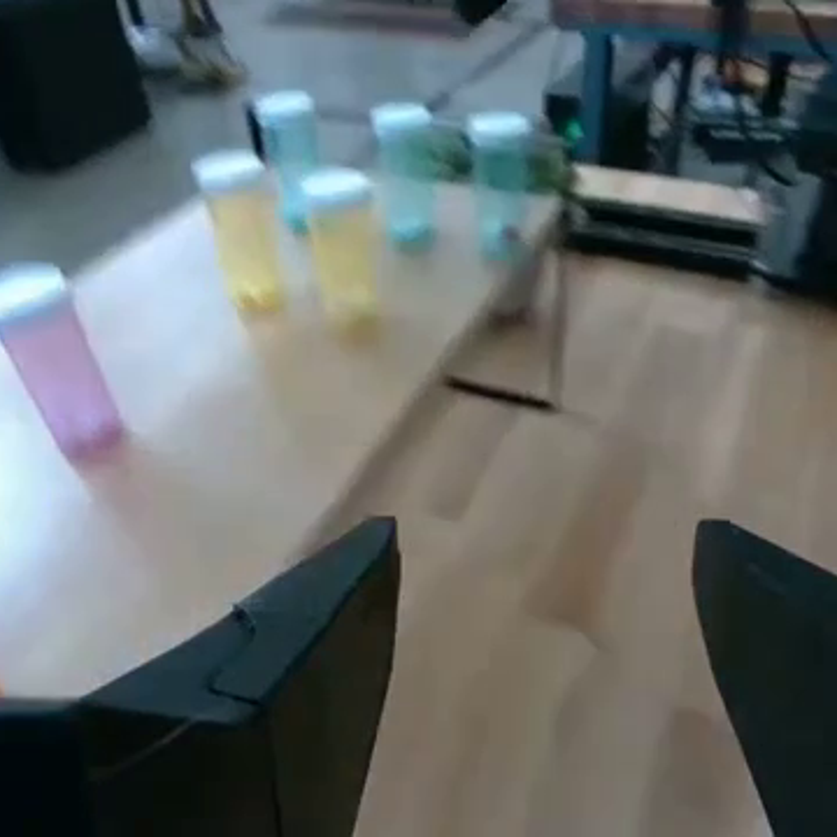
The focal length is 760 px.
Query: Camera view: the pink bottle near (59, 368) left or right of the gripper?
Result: Left.
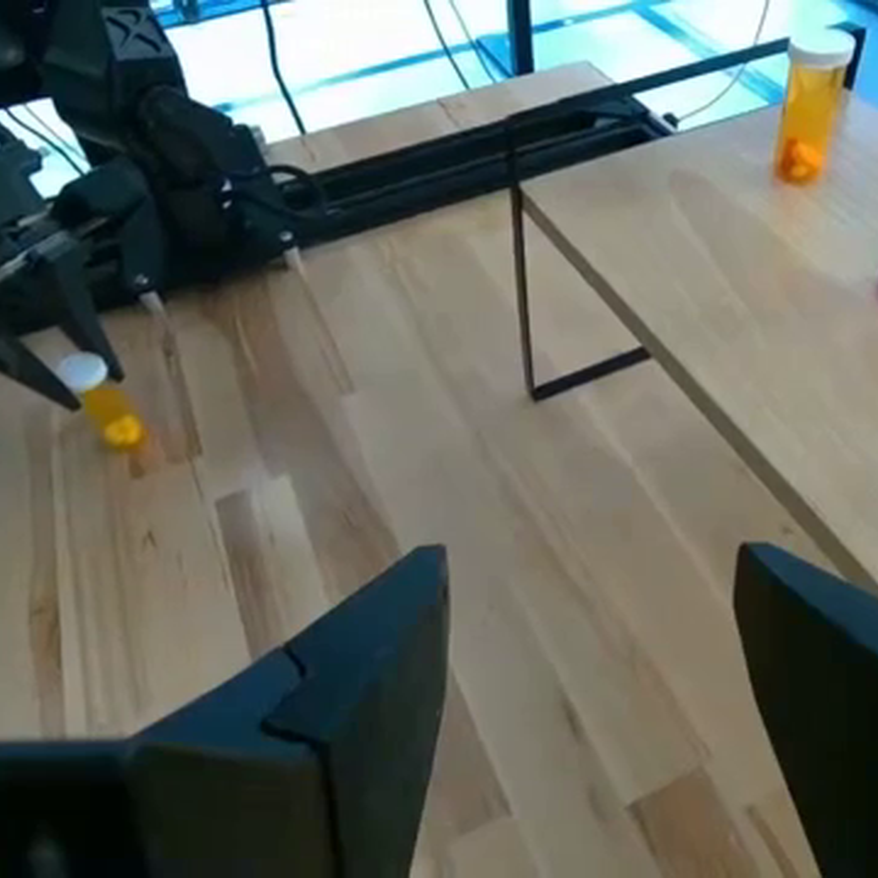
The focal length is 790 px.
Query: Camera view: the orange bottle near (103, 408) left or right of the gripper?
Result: Left.
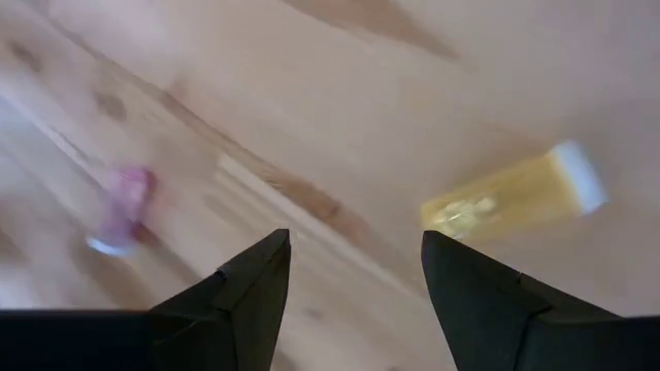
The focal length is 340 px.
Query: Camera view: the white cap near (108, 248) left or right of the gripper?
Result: Left.
